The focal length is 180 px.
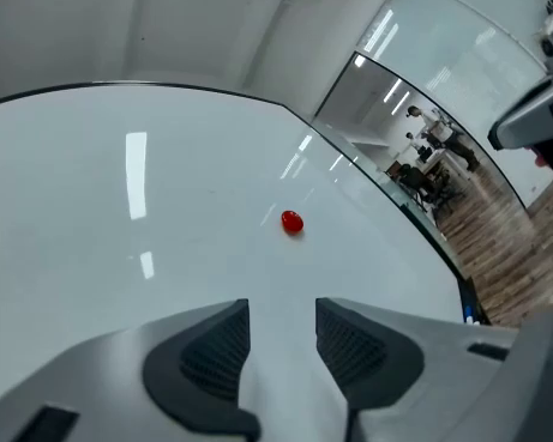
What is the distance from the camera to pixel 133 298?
3.99 inches

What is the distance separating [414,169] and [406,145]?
440 millimetres

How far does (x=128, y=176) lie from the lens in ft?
0.501

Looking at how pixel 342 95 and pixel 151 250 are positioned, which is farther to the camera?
pixel 342 95

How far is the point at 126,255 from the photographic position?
0.376ft

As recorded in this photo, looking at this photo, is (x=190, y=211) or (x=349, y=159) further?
(x=349, y=159)

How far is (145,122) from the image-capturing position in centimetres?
21.2

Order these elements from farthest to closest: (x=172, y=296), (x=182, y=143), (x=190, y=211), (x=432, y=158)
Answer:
1. (x=432, y=158)
2. (x=182, y=143)
3. (x=190, y=211)
4. (x=172, y=296)

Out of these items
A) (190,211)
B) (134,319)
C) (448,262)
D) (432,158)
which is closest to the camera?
(134,319)

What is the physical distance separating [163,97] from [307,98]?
2.206 meters

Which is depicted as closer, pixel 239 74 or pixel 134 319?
pixel 134 319

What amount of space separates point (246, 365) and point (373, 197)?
456 millimetres

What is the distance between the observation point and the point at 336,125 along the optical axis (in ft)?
7.468

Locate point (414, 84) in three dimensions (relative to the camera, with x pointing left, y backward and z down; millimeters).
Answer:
(-1320, -1209, -1312)

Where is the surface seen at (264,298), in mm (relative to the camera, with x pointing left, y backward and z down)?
(10, -147, 66)

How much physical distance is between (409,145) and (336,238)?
137.11 inches

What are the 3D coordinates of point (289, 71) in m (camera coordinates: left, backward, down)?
(-0.157, -1.934, -1.949)

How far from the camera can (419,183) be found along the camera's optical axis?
2626 millimetres

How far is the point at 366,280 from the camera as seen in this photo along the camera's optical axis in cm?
22.0

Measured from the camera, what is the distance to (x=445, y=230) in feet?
7.064

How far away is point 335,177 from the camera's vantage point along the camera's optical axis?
38.4 cm

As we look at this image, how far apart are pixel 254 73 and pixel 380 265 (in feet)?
9.963

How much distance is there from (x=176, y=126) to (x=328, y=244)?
0.925 feet
